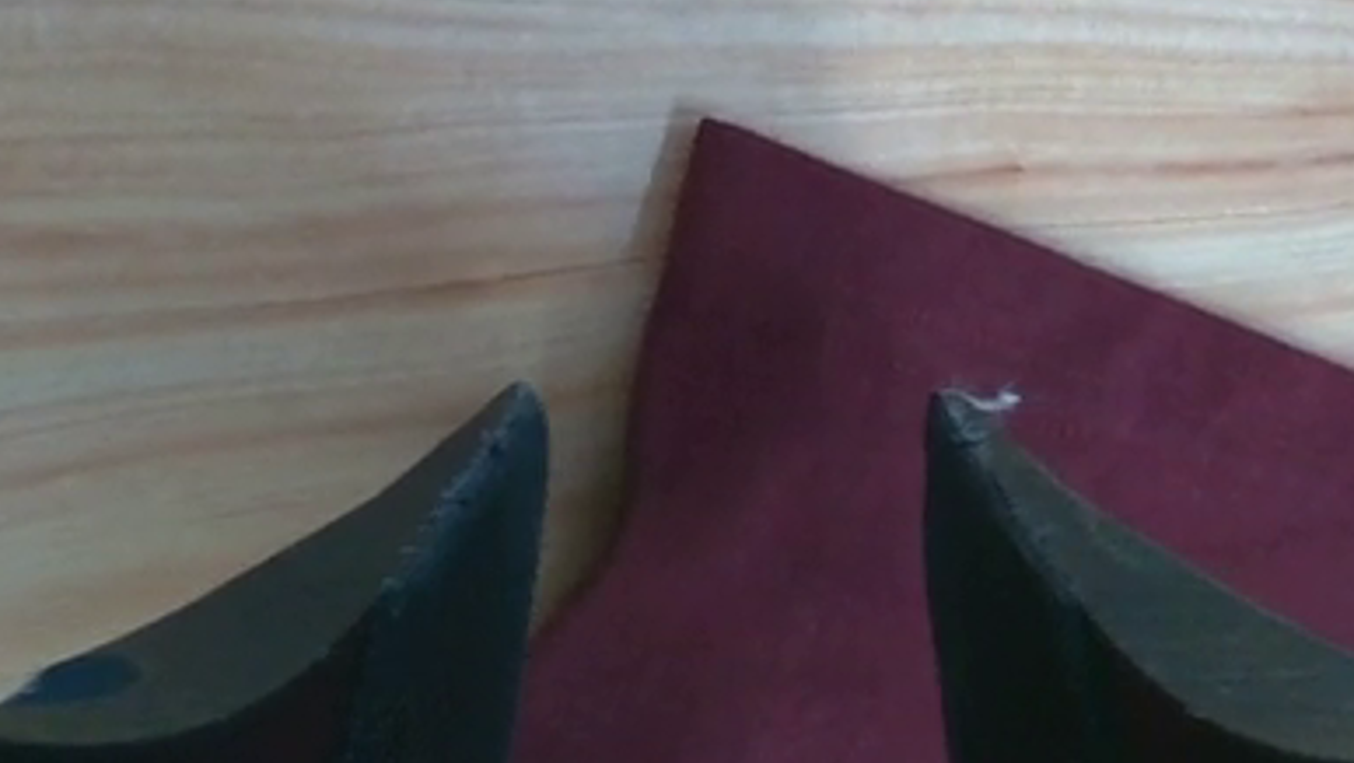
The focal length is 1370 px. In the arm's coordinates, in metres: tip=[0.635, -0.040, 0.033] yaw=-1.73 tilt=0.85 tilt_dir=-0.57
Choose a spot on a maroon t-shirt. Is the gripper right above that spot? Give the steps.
Maroon t-shirt: at (1135, 453)
Where the gripper would land: (685, 411)
Error right in the image ≈ 0.068 m
Error up in the image ≈ -0.012 m
Image right, in the arm's axes = (cos(yaw), sin(yaw)) = (cos(-1.73), sin(-1.73)) = (-0.159, -0.987)
Image up, in the arm's axes = (-sin(yaw), cos(yaw)) = (0.987, -0.159)
Move = error right × image right + error up × image up = 0.068 × (-0.159, -0.987) + (-0.012) × (0.987, -0.159) = (-0.023, -0.065) m
Target = tip + move = (0.635, -0.040) + (-0.023, -0.065) = (0.612, -0.105) m
Distance to move = √((-0.023)² + (-0.065)²) = 0.069 m
Lined up (within 0.02 m)? 0.069 ≥ 0.02, so no
